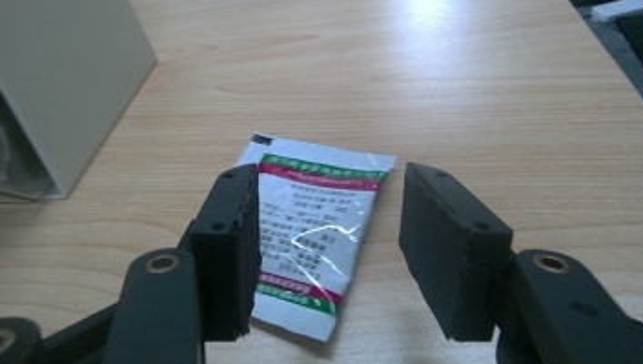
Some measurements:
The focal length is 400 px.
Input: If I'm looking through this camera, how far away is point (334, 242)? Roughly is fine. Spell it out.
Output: Fifteen centimetres.
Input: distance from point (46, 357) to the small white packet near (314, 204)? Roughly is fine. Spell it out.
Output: Eleven centimetres.
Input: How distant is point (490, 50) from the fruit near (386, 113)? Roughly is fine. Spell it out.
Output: Not in frame.
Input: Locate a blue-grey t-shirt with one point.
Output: Blue-grey t-shirt not found.
